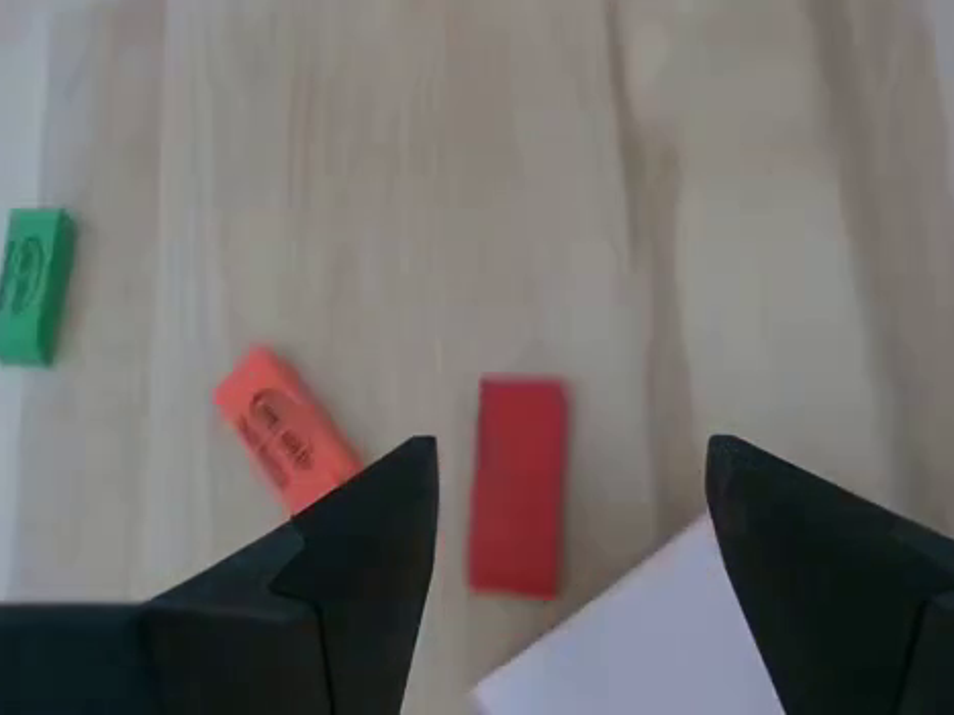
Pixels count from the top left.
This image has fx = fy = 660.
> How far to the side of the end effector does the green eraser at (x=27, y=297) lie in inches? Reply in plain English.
My estimate is 6.3 in to the left.
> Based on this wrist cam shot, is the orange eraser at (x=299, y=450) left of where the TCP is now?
Yes.
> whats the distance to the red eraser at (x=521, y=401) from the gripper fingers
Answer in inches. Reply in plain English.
The gap is 1.9 in.
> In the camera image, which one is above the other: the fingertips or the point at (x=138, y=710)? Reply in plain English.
The fingertips appear above the point at (x=138, y=710) in the camera image.
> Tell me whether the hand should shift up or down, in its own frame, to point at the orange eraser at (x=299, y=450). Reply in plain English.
It's down.
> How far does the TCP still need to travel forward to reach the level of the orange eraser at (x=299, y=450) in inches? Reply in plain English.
Roughly 2.0 in ahead of the tips.
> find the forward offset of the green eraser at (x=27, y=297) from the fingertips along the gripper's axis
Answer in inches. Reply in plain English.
3.8 in forward.
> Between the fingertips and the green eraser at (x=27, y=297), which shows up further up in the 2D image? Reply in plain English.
In the 2D image, the green eraser at (x=27, y=297) appears further up.
